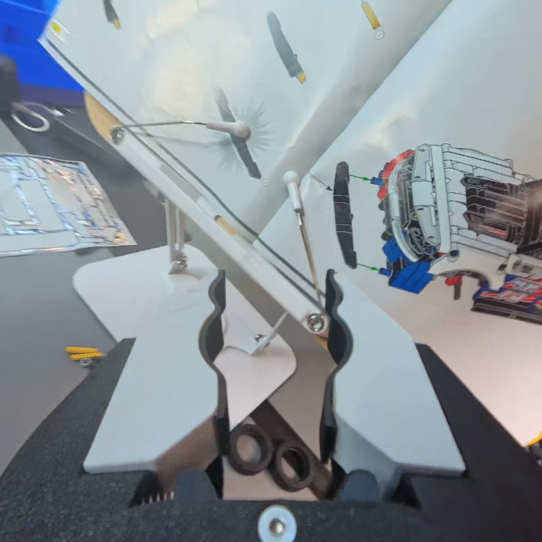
### Order the spot at pixel (395, 491) and the spot at pixel (361, 10) by distance to the camera: which is closest? Use a full sentence.
The spot at pixel (395, 491) and the spot at pixel (361, 10) differ in depth, and the closer of them is the spot at pixel (395, 491).

### What's the z-distance of the spot at pixel (61, 343) from the camera? Use a full sentence.
The spot at pixel (61, 343) has a depth from the camera of 28.2 cm.

### The spot at pixel (11, 289) is how far from the camera? Use a full sentence.
Looking through the camera, the spot at pixel (11, 289) is about 29.7 cm away.

### Does the gap between the lens and the spot at pixel (49, 184) exceed 30 cm? (Y/N)
Y.

### Given the spot at pixel (405, 384) and the spot at pixel (113, 13), return the one closer to the camera. Use a full sentence.
From the camera's viewpoint, the closer of the spot at pixel (405, 384) and the spot at pixel (113, 13) is the spot at pixel (405, 384).

### Distance from the spot at pixel (395, 491) to the spot at pixel (49, 184)? Use a full sentence.
The straight-line distance between the spot at pixel (49, 184) and the spot at pixel (395, 491) is 47.4 cm.

### Estimate the distance that separates the spot at pixel (405, 384) and the spot at pixel (61, 343). Reply in plain English.
Straight-line distance, the spot at pixel (405, 384) to the spot at pixel (61, 343): 30.1 cm.

